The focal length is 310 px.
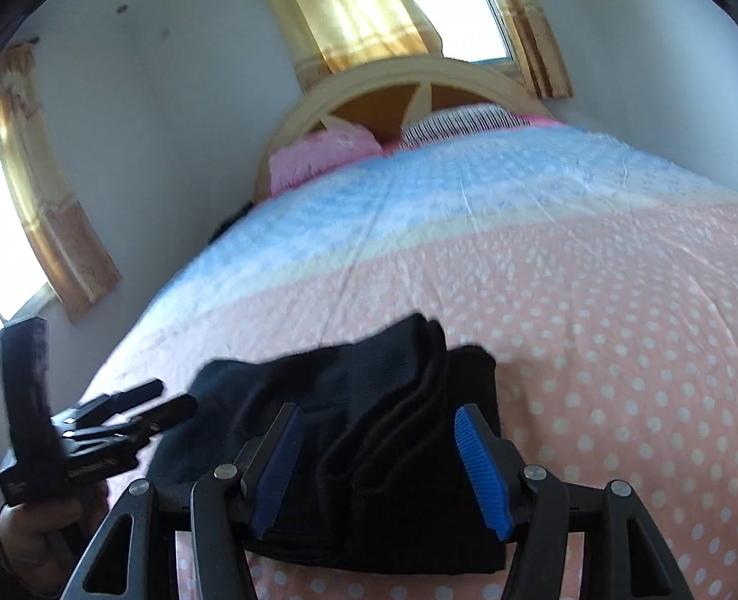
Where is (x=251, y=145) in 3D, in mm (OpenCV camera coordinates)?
(-777, -1043, 1801)

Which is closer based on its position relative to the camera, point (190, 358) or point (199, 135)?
point (190, 358)

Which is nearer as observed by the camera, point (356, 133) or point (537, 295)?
point (537, 295)

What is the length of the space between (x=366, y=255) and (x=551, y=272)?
27.2 cm

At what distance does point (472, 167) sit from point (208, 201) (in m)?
2.03

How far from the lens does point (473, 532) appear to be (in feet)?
0.36

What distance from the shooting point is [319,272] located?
1.570 feet

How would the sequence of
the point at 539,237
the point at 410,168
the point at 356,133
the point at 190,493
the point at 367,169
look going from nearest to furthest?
the point at 190,493, the point at 539,237, the point at 410,168, the point at 367,169, the point at 356,133

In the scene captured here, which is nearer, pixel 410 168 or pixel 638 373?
pixel 638 373

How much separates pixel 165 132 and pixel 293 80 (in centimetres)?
107.0

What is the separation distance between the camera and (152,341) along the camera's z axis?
564 mm

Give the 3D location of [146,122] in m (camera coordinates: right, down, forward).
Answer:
(-1.584, -1.316, 1.547)

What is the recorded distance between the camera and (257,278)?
22.22 inches

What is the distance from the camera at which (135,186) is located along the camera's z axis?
1486mm

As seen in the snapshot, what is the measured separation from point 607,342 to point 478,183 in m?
0.49

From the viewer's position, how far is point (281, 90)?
1582 mm

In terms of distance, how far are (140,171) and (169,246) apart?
0.58 metres

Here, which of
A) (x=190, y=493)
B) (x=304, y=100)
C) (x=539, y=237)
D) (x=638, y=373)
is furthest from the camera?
(x=304, y=100)

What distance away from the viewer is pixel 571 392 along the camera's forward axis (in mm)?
159

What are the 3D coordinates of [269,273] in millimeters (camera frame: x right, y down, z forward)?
(-183, -51, 557)

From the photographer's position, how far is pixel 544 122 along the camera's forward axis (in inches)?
44.96

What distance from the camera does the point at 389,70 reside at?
140.8 centimetres

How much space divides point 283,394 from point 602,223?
0.41m
